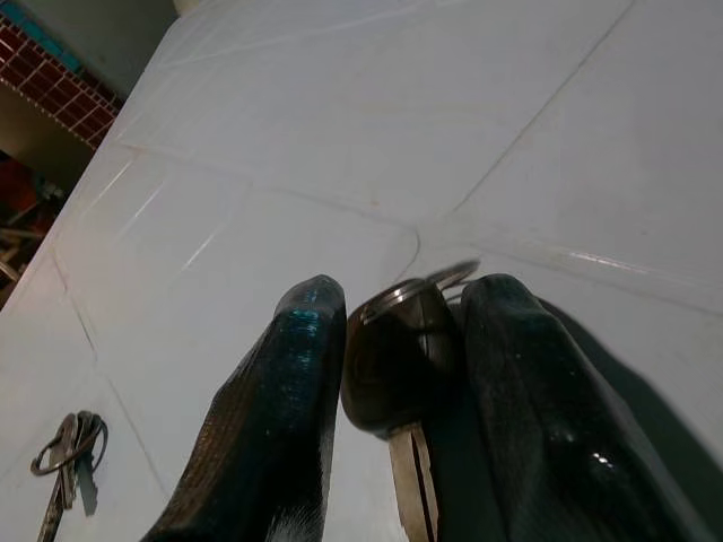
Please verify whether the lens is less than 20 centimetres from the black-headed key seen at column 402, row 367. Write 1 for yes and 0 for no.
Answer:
1
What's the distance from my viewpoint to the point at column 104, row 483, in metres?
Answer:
Looks like 0.158 metres.
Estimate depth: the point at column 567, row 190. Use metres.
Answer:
It's 0.112 metres away.
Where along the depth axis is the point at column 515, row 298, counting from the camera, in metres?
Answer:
It's 0.097 metres away.
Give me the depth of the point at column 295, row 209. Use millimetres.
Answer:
Around 179 millimetres.
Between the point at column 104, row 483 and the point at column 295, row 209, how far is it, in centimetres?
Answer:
Somewhere around 11.7 centimetres.
